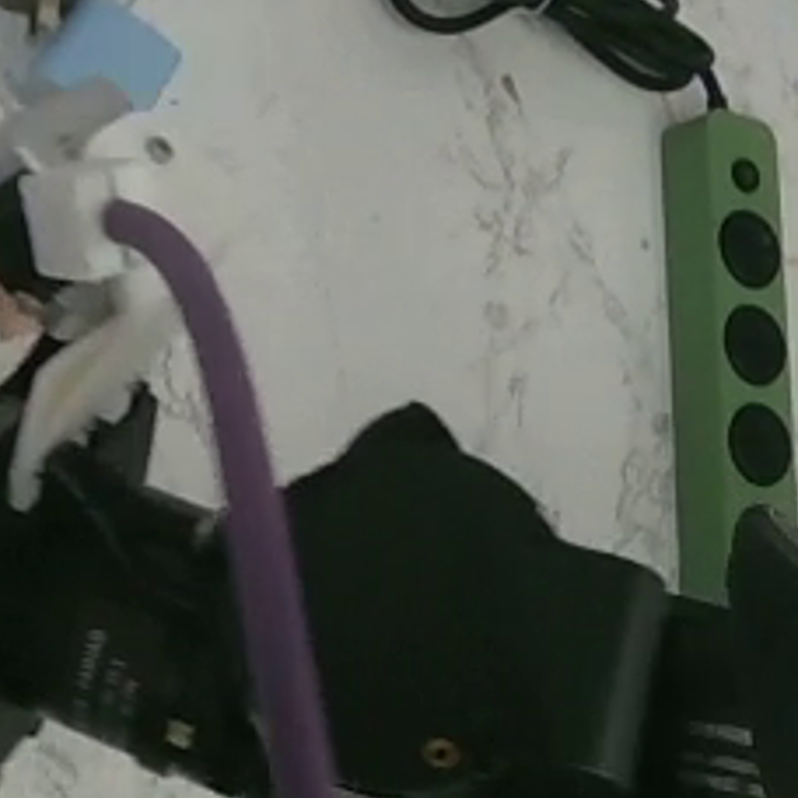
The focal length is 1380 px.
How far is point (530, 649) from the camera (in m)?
0.208
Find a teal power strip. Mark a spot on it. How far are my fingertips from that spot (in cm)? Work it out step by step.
Where the fingertips would meet: pixel (330, 548), depth ≈ 14.9 cm
Teal power strip: pixel (719, 159), depth ≈ 62.4 cm
Forward = object depth - fingertip depth = 62.4 - 14.9 = 47.5 cm
Right of the fingertips ≈ 17.2 cm
Down from the fingertips ≈ -11.7 cm
Straight-line distance = √(forward² + right² + down²) = √(47.5² + 17.2² + (-11.7)²) = 51.9 cm
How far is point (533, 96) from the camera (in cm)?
61.3
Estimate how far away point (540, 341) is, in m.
0.587
